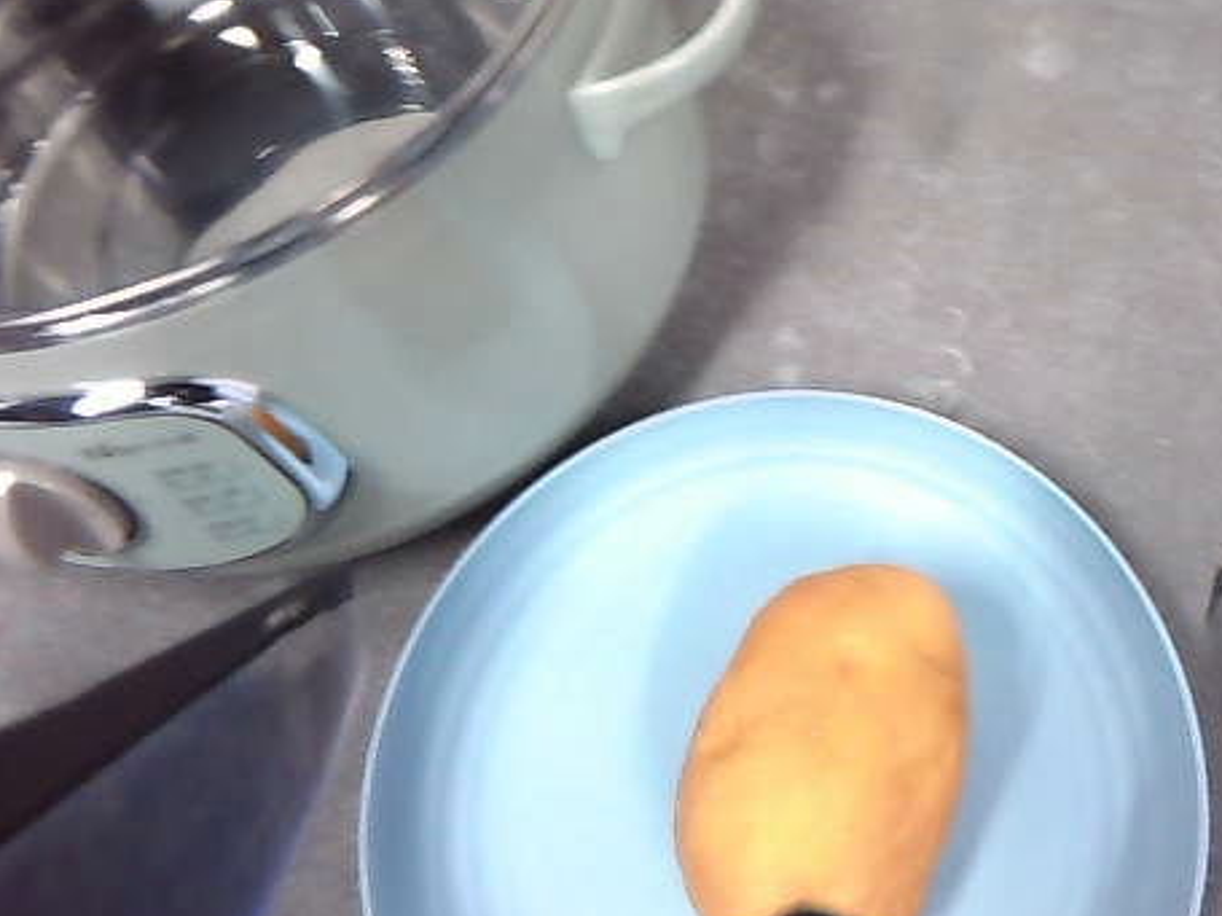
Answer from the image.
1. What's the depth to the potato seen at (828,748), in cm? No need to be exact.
Looks like 25cm.
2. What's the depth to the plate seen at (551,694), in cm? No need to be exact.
Looks like 32cm.
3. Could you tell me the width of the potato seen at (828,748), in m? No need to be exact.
roughly 0.06m
